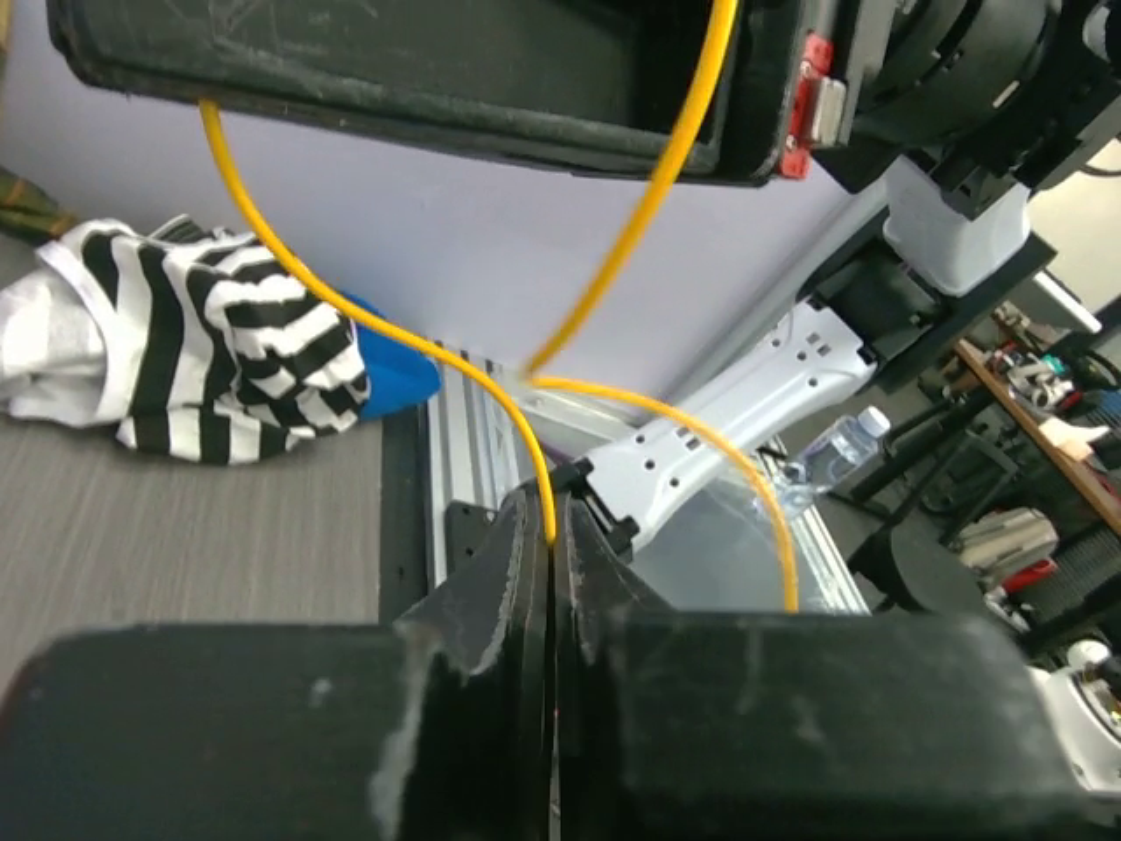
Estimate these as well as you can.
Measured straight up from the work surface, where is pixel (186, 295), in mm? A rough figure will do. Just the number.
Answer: 98
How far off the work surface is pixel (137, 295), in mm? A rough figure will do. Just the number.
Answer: 76
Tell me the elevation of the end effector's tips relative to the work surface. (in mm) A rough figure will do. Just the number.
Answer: 302
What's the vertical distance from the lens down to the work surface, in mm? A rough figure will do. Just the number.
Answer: 397
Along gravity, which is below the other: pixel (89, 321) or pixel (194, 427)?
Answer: pixel (194, 427)
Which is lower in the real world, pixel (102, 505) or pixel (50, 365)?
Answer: pixel (102, 505)
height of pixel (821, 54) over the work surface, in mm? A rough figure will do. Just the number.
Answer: 398
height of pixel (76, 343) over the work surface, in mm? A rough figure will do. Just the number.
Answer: 60
